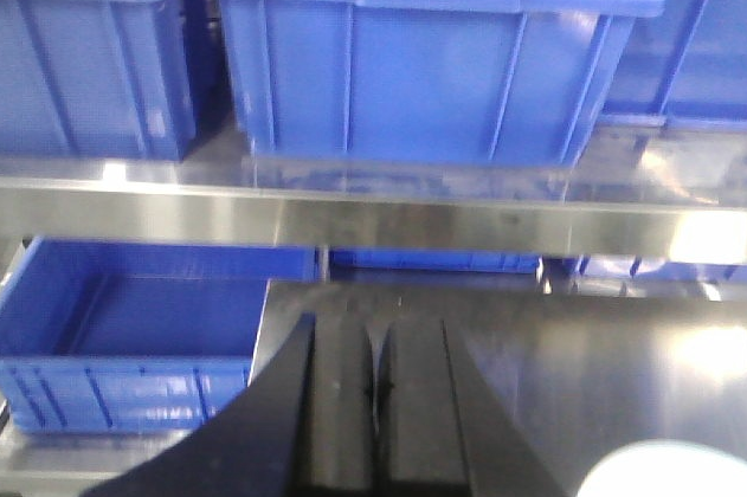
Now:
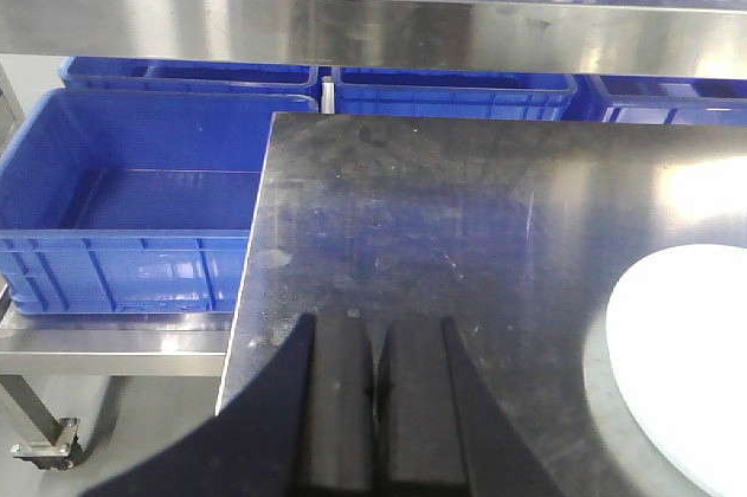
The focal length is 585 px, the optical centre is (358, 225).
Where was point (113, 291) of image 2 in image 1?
[109, 411]
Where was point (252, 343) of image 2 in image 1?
out of view
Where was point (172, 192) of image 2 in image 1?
[171, 298]
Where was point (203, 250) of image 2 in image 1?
[198, 374]
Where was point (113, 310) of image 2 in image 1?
[108, 428]
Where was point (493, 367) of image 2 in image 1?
out of view
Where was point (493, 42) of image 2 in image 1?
[470, 232]
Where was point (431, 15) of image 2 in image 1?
[414, 212]
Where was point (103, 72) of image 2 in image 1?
hidden
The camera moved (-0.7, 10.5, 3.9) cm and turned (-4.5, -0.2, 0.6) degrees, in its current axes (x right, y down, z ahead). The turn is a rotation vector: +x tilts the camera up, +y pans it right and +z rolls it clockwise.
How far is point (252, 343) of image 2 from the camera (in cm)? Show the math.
In image 1: out of view, so can't triangulate
Depth: about 33.8 cm
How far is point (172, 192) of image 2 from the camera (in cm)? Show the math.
In image 1: (171, 298)
Lens distortion: small
Without the rotation = (171, 298) rotated by (4.5, 0.2, -0.6) degrees = (175, 254)
Parallax in y = 254 - 192 = 62 px
Pixels from centre = 254 - 225 = 29 px
Depth = (focal length * move down - pixels from centre * move ahead) / parallax = (585 * 10.5 - 29 * 3.9) / 62 = (6142.5 - 113.1) / 62 = 6029.4 / 62 = 97.2 cm
